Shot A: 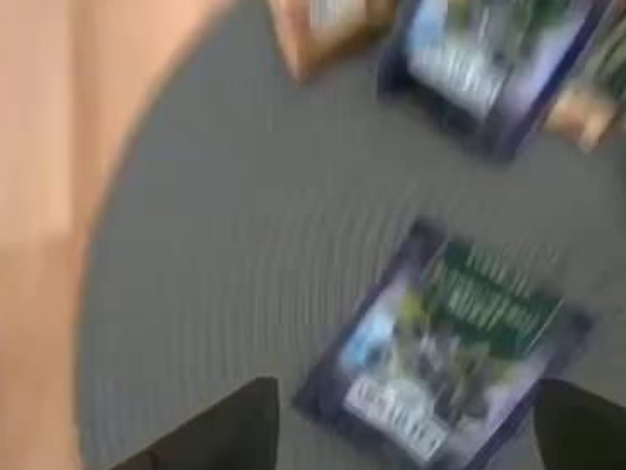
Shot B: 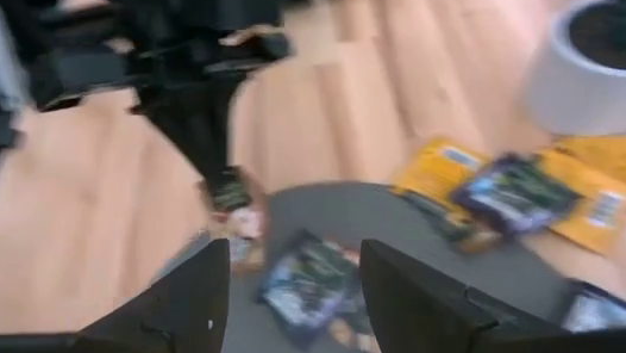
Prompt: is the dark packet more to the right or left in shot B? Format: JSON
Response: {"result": "right"}

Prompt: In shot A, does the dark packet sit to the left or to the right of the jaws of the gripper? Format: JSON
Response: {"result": "right"}

